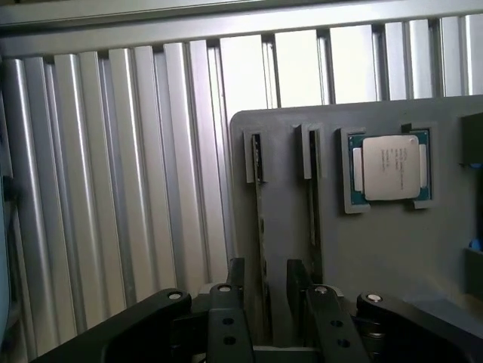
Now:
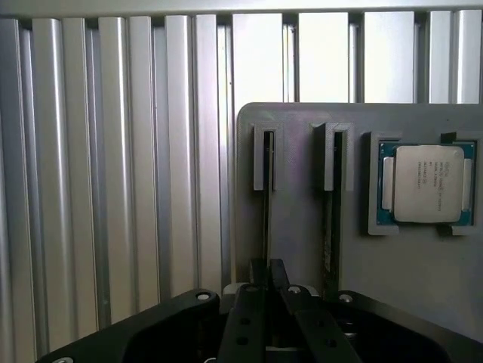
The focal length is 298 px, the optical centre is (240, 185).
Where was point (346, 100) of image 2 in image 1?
[319, 102]
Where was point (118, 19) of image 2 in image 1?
[125, 50]
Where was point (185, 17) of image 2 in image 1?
[180, 44]
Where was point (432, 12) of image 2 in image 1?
[386, 24]
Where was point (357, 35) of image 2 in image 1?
[326, 46]
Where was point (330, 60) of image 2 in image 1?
[304, 70]
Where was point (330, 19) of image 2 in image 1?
[302, 35]
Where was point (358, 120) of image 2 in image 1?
[330, 119]
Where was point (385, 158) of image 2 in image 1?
[354, 149]
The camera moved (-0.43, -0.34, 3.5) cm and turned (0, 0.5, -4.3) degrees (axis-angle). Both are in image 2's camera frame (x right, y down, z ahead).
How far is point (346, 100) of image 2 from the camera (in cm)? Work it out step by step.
In image 1: (319, 102)
Lens distortion: small
Without the rotation = (319, 102) rotated by (0, -0.5, 4.3) degrees = (322, 108)
Parallax in x = 322 − 346 = -24 px
Pixels from centre = 322 − 240 = 82 px
Depth = (focal length × move right − pixels from centre × move ahead) / parallax = (298 × (-0.43) − 82 × 3.5) / (-24) = (-128.14 − 287) / (-24) = -415.14 / (-24) = 17.3 cm
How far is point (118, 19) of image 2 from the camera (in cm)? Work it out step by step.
In image 1: (125, 50)
Lens distortion: small
Without the rotation = (125, 50) rotated by (0, -0.5, 4.3) degrees = (133, 41)
Parallax in y = 41 − 19 = 22 px
Pixels from centre = 41 − 185 = -144 px
Depth = (focal length × move down − pixels from centre × move ahead) / parallax = (298 × (-0.34) − (-144) × 3.5) / 22 = (-101.32 − (-504)) / 22 = 402.68 / 22 = 18.3 cm
